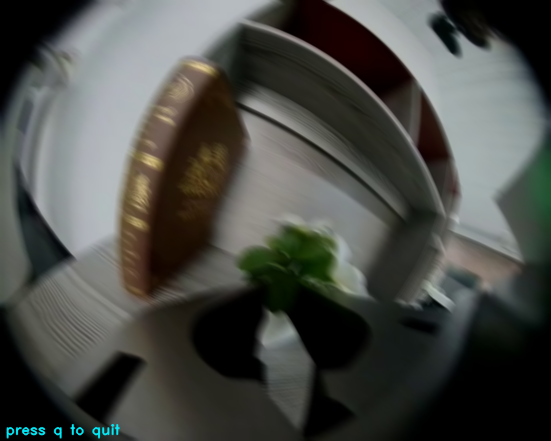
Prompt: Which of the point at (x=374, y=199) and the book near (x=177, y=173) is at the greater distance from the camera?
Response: The point at (x=374, y=199)

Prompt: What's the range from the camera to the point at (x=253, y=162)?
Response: 22.4 cm

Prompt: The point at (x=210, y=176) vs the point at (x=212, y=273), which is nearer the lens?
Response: The point at (x=210, y=176)

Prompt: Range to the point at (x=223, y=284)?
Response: 17.4 cm

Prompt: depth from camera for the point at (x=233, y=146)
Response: 16.1 cm

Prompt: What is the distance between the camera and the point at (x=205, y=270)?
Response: 17.9 cm

